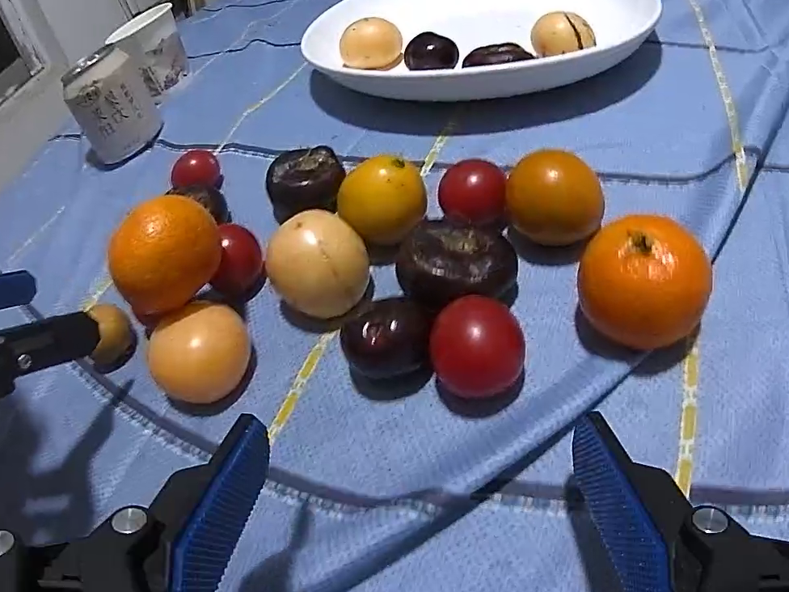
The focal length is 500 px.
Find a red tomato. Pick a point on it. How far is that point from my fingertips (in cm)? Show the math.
Where the fingertips would meet: at (427, 428), depth ≈ 12.9 cm
Red tomato: at (475, 340), depth ≈ 14.5 cm
Ahead = object depth − fingertip depth = 14.5 − 12.9 = 1.6 cm
Right of the fingertips ≈ 1.4 cm
Down from the fingertips ≈ -2.2 cm
Total distance = √(ahead² + right² + down²) = √(1.6² + 1.4² + (-2.2)²) = 3.1 cm
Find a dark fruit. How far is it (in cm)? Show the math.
Pixel: (444, 260)
Opposite edges: (395, 266), (517, 261)
Apparent span = √((517 − 395)² + (266 − 261)²) = 122 px
Physical span ≈ 4.4 cm
Distance from the camera = focal length × physical span / apparent span = 500 × 4.4 / 122 = 18.0 cm
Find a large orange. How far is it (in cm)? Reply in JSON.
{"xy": [646, 274], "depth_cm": 13.6}
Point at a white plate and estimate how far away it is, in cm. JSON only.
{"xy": [484, 0], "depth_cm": 38.0}
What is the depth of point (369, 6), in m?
0.378
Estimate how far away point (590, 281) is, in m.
0.150
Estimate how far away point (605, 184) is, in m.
0.214
